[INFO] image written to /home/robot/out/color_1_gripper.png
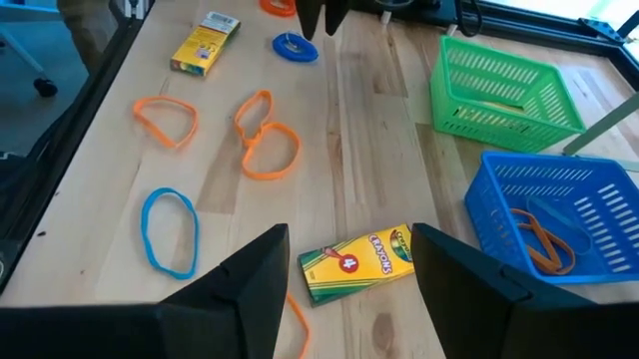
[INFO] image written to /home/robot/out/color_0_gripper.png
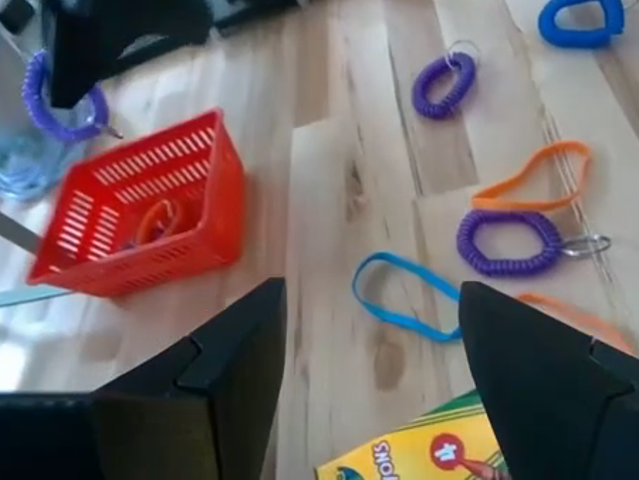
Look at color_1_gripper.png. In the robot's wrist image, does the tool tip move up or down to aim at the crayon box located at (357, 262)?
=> down
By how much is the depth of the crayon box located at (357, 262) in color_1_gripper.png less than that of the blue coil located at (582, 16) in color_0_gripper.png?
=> 7.3 cm
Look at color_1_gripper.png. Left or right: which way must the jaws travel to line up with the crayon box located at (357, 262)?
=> right
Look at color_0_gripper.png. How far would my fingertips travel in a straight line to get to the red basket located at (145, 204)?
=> roughly 34.2 cm
